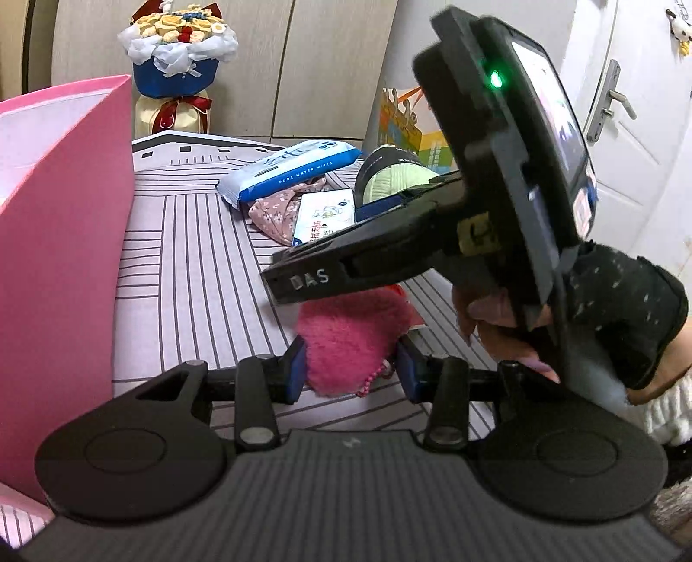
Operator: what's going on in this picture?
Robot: a gripper is reaching toward a fuzzy pink item on a striped surface, while a gloved hand holds a black handheld device with a screen and other bits and pieces sit around it.
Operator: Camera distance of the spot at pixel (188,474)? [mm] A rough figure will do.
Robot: 44 mm.
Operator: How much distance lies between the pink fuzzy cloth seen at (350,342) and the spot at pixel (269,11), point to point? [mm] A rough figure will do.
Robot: 956 mm.
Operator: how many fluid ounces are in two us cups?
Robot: 16 fluid ounces
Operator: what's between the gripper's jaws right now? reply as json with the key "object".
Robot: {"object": "fuzzy pink item"}
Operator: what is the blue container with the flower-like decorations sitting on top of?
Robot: a cream-coloured base with a dark red ribbon
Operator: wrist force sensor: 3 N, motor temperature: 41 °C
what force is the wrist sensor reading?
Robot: 3 N
